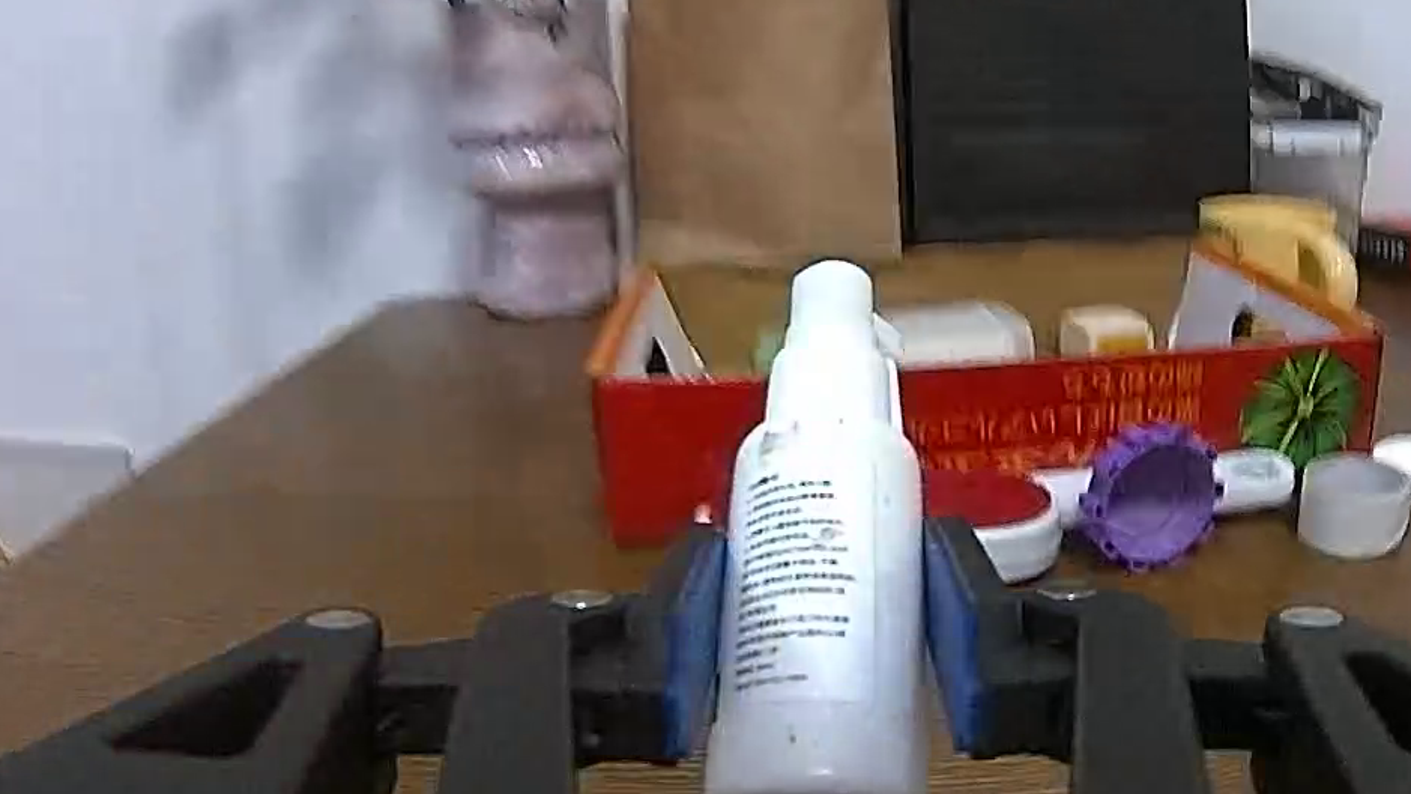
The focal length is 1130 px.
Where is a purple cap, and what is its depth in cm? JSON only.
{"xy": [1145, 512], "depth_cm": 39.8}
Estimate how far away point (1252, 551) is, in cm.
40.5
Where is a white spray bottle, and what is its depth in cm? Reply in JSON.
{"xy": [819, 668], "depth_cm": 12.4}
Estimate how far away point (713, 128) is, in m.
0.85
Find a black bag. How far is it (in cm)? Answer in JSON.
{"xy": [1070, 2], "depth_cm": 78.5}
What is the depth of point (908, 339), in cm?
59.6
